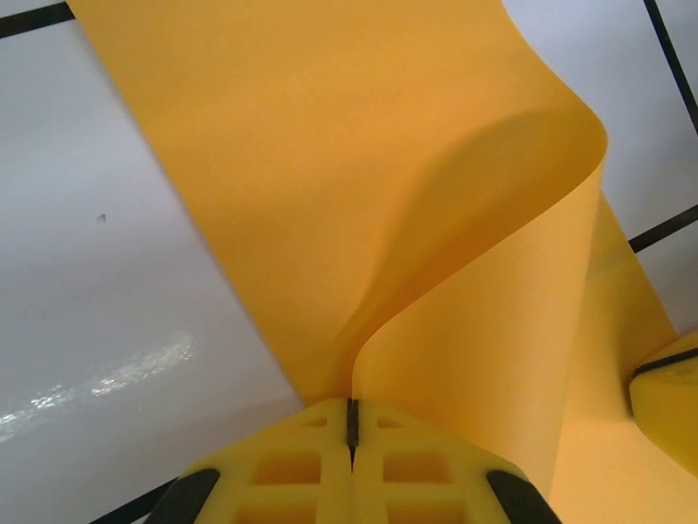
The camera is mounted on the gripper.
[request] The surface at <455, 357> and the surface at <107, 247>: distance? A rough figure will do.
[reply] 0.08 metres.
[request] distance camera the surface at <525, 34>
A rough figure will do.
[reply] 0.11 metres.
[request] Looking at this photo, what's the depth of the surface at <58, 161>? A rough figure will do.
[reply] 0.09 metres.
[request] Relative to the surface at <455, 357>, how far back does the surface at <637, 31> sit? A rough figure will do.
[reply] 0.02 metres.
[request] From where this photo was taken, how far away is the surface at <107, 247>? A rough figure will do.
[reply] 0.09 metres.
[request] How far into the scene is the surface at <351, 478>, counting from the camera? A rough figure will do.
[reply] 0.06 metres.
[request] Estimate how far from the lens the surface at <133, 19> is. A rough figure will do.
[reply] 0.09 metres.
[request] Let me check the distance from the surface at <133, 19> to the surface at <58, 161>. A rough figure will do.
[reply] 0.03 metres.
